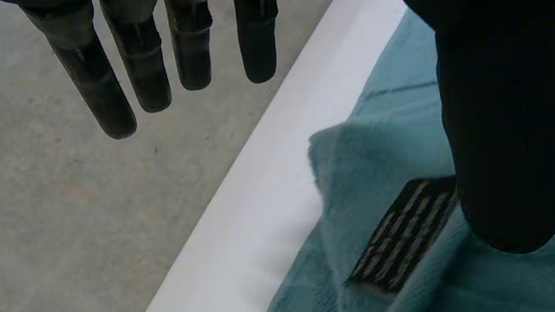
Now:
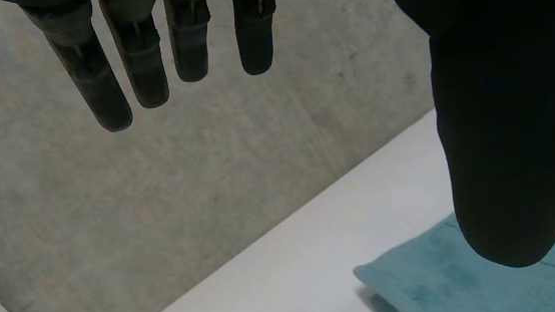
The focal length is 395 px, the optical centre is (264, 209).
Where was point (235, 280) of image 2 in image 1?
[220, 223]
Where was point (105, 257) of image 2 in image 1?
[50, 269]
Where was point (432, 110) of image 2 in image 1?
out of view
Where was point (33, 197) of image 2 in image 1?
out of view
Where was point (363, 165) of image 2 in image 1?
[306, 48]
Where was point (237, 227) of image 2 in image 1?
[196, 172]
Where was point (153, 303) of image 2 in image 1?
[135, 300]
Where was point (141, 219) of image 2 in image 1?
[75, 205]
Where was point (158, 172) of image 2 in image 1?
[71, 139]
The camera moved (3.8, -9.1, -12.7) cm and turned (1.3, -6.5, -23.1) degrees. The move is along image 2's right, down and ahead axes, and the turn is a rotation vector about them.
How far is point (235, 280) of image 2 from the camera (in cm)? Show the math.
Same point in image 1: (220, 223)
Lens distortion: small
With the camera's turn undone = (220, 223) rotated by (-1.3, 6.5, 23.1) degrees = (260, 222)
Shift in y = 222 - 280 = -58 px
Pixels from centre = 222 - 209 = 13 px
Depth = (focal length * move down - pixels from centre * move ahead) / shift = (395 * (-9.1) - 13 * (-12.7)) / (-58) = (-3594.5 - (-165.1)) / (-58) = -3429.4 / (-58) = 59.1 cm
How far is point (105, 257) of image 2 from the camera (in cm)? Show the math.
Same point in image 1: (50, 269)
Lens distortion: small
With the camera's turn undone = (50, 269) rotated by (-1.3, 6.5, 23.1) degrees = (96, 199)
Shift in y = 199 - 257 = -58 px
Pixels from centre = 199 - 209 = -10 px
Depth = (focal length * move down - pixels from centre * move ahead) / shift = (395 * (-9.1) - (-10) * (-12.7)) / (-58) = (-3594.5 - 127) / (-58) = -3721.5 / (-58) = 64.2 cm
